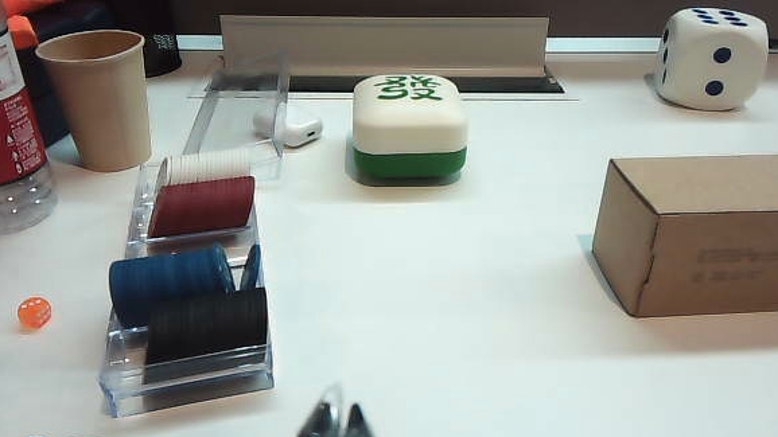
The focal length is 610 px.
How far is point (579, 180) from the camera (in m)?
0.47
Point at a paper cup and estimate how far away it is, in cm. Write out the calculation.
Location: (96, 69)
Opposite edges: (89, 32), (98, 170)
Apparent size = √((98 − 89)² + (170 − 32)²) = 138 px
True size ≈ 10.8 cm
Distance from the camera = focal length × true size ÷ apparent size = 610 × 10.8 ÷ 138 = 47.7 cm
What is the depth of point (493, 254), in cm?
39.0
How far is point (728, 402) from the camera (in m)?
0.29
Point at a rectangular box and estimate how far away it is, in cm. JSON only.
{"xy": [700, 233], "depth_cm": 31.5}
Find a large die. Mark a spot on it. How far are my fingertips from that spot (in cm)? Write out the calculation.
Where the fingertips would meet: pixel (336, 429), depth ≈ 9.5 cm
Large die: pixel (712, 55), depth ≈ 57.1 cm
Forward = object depth − fingertip depth = 57.1 − 9.5 = 47.6 cm
Right of the fingertips ≈ 30.3 cm
Down from the fingertips ≈ -15.8 cm
Total distance = √(forward² + right² + down²) = √(47.6² + 30.3² + (-15.8)²) = 58.6 cm
